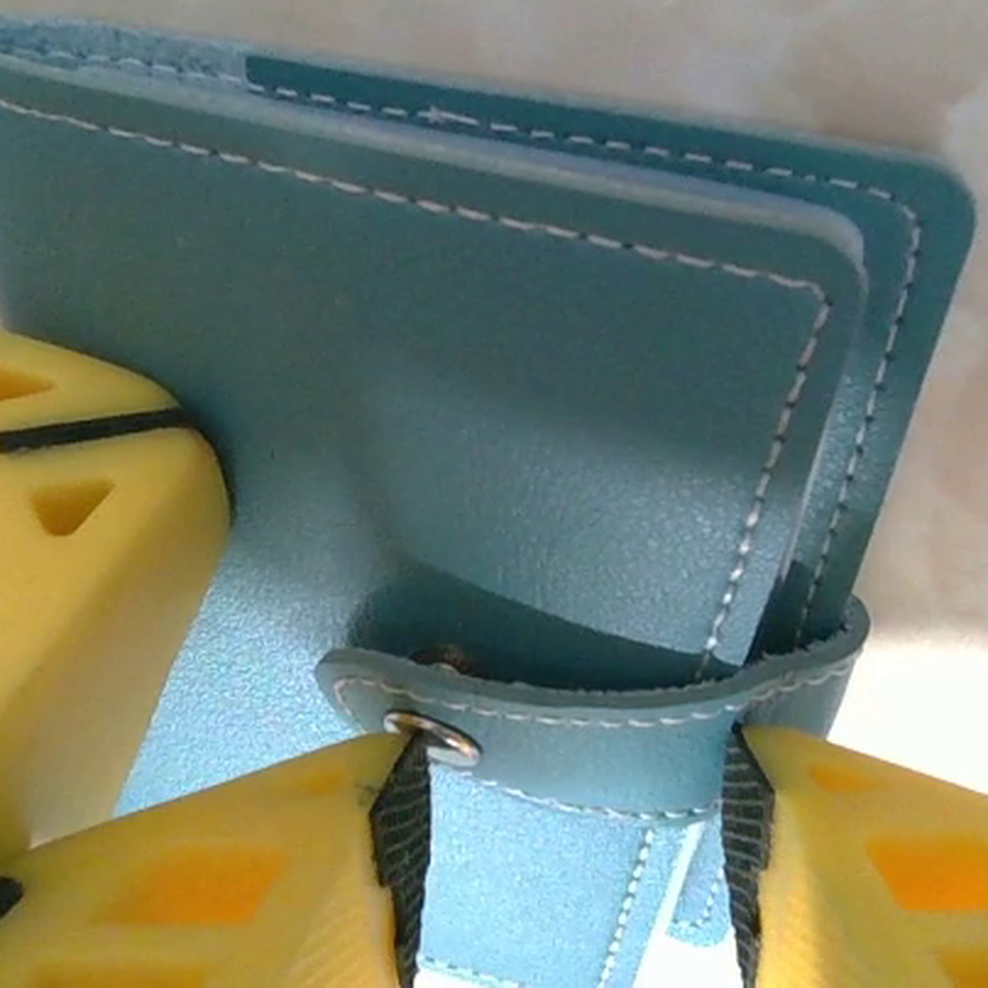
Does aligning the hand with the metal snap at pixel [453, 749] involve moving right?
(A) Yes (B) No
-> (B) No
